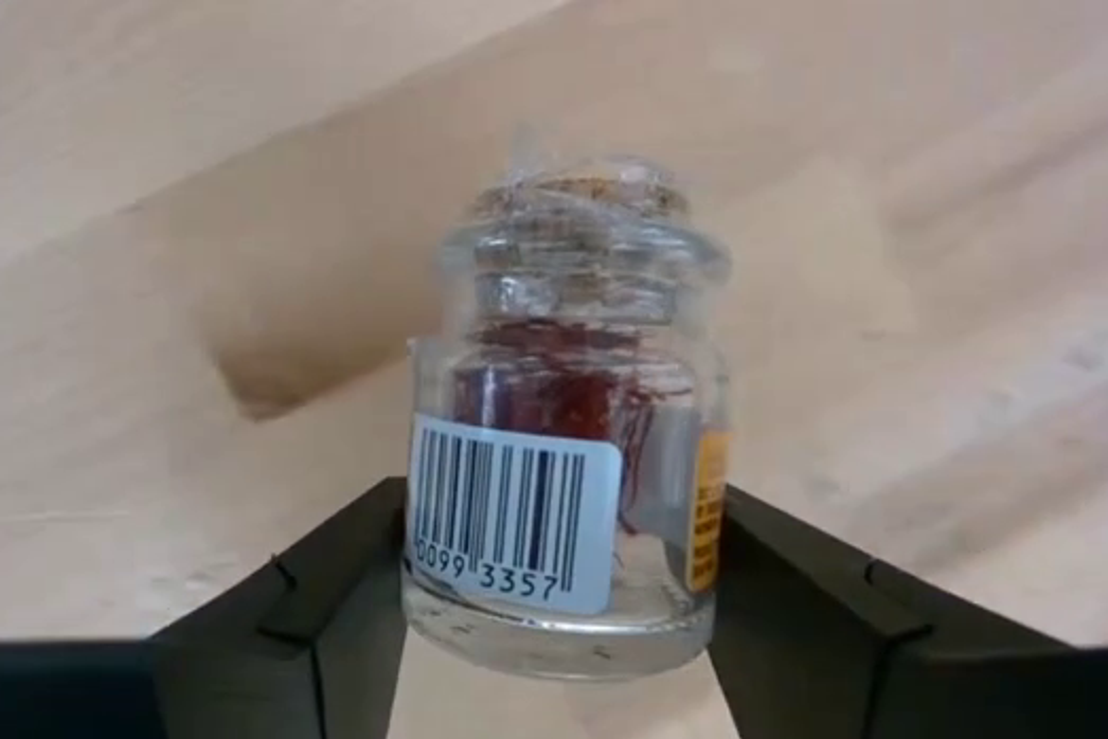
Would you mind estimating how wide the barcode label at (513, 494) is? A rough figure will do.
~2cm
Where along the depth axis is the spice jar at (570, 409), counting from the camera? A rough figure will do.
~8cm
